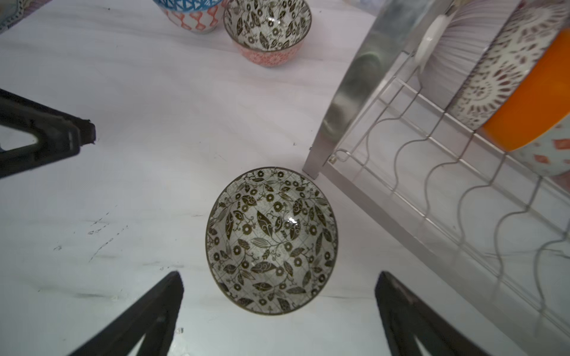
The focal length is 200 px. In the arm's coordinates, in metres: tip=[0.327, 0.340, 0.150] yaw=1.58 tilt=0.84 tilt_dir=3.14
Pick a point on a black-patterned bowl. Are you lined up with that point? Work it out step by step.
Black-patterned bowl: at (272, 235)
Where the gripper would land, going straight down: (273, 265)
Error right in the image: about -0.002 m
Error up in the image: about 0.029 m
Image right, in the arm's axes = (cos(yaw), sin(yaw)) = (cos(1.58), sin(1.58)) = (-0.009, 1.000)
Image up, in the arm's axes = (-sin(yaw), cos(yaw)) = (-1.000, -0.009)
Move = error right * image right + error up * image up = -0.002 * (-0.009, 1.000) + 0.029 * (-1.000, -0.009) = (-0.029, -0.002) m
Target = tip + move = (0.327, 0.340) + (-0.029, -0.002) = (0.298, 0.338) m
Distance to move = sqrt((-0.029)^2 + (-0.002)^2) = 0.029 m
Lined up (within 0.02 m)? 0.029 >= 0.02, so no
